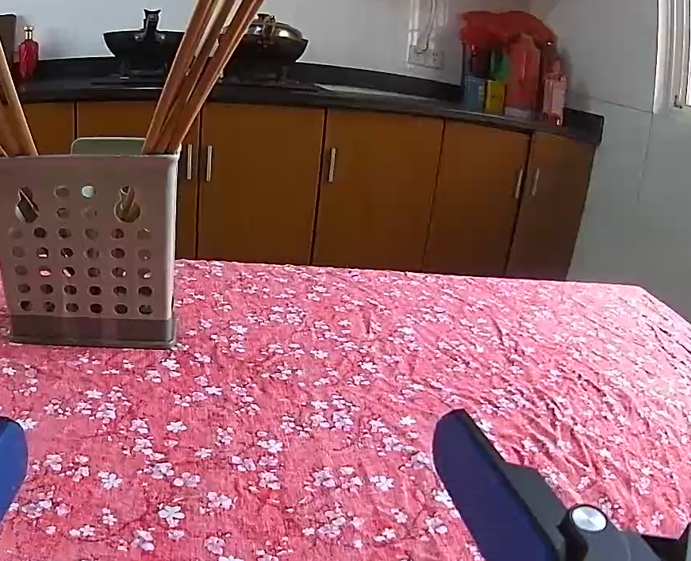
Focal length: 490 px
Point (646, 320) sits two feet from the camera.
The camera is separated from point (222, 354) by one foot.
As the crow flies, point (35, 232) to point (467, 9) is seven feet.
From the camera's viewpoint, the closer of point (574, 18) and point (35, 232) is point (35, 232).
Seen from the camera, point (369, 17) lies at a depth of six feet.
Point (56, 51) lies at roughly five feet from the camera.
